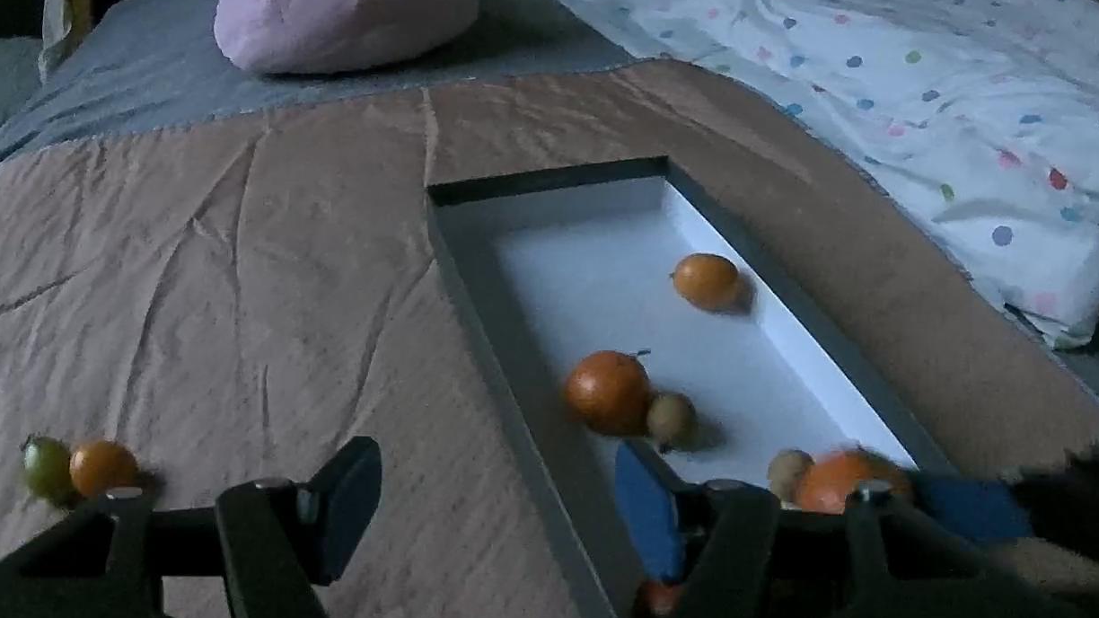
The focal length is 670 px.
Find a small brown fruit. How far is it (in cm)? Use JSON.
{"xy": [670, 419], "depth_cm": 29.6}
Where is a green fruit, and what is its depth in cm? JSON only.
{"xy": [44, 468], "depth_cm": 26.3}
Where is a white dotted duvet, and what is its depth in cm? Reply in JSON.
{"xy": [904, 46], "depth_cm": 56.1}
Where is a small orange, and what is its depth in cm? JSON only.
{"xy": [103, 468], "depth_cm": 26.6}
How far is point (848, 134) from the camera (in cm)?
56.8
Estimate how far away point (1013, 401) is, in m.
0.32
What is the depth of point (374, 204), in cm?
46.8
